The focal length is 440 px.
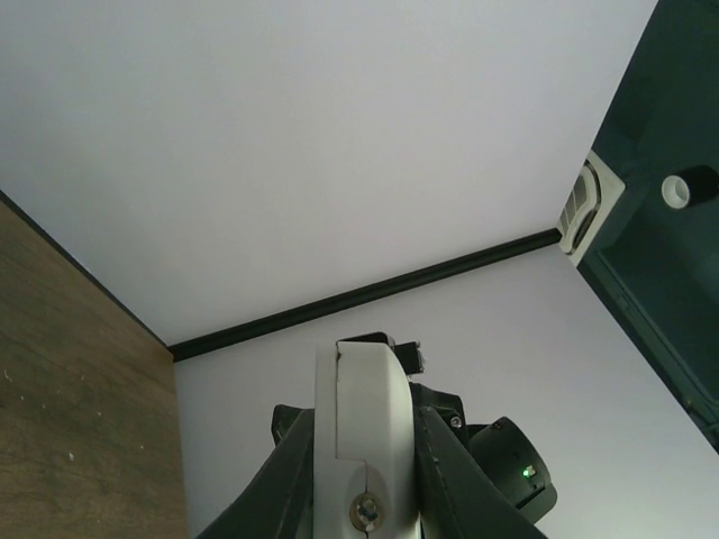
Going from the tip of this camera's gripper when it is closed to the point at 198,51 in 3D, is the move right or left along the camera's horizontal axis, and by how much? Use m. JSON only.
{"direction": "left", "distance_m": 0.191}

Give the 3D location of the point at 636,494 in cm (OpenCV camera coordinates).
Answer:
(48.4, 39.3, 77.2)

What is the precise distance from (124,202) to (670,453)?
3.374ft

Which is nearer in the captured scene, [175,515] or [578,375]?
[175,515]

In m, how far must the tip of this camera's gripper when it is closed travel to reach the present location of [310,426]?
0.02

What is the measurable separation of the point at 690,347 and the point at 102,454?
294.0cm

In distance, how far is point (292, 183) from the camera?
2.317 feet

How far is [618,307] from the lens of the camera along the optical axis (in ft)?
9.34

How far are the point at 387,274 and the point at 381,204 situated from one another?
0.769 feet

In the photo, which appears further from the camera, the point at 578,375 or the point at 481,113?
the point at 578,375

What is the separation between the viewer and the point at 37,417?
470mm

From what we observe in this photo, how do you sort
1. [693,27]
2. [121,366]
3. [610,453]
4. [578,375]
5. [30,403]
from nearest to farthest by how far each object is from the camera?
[30,403]
[121,366]
[610,453]
[578,375]
[693,27]

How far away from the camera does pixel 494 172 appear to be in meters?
0.85

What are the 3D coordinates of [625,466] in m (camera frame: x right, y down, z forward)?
(0.480, 0.355, 0.799)

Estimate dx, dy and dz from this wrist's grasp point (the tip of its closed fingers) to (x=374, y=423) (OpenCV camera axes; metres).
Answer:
(0.001, -0.008, -0.016)

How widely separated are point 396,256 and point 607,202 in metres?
2.16

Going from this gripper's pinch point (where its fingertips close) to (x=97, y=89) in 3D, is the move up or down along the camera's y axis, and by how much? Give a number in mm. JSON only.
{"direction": "up", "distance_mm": 246}

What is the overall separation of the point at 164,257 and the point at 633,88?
8.327 ft

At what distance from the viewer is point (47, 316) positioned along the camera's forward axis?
21.36 inches

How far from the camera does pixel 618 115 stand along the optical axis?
2.46 meters

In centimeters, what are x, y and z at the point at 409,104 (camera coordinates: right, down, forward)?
(6.8, -25.2, 65.7)

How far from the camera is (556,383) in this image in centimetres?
89.3

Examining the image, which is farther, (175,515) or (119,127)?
(175,515)

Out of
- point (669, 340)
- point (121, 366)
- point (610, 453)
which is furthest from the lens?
point (669, 340)

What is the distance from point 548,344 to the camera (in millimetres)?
941

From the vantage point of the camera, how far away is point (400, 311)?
100.8 centimetres

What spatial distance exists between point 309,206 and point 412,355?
0.49m
